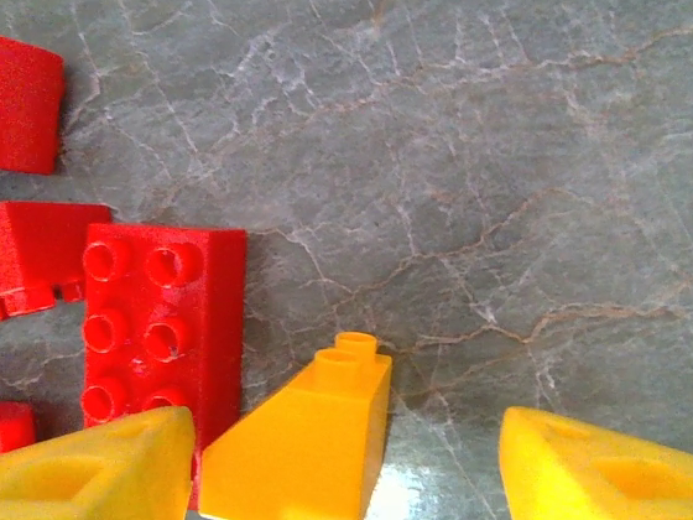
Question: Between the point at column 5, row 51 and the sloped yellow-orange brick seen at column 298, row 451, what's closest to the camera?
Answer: The sloped yellow-orange brick seen at column 298, row 451

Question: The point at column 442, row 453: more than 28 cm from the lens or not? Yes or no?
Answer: No

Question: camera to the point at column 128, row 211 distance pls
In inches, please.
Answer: 5.1 in

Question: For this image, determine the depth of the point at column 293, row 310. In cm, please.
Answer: 12.0 cm

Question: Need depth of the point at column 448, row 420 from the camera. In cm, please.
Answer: 11.4 cm

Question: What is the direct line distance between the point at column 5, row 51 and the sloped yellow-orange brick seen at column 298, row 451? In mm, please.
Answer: 116 mm

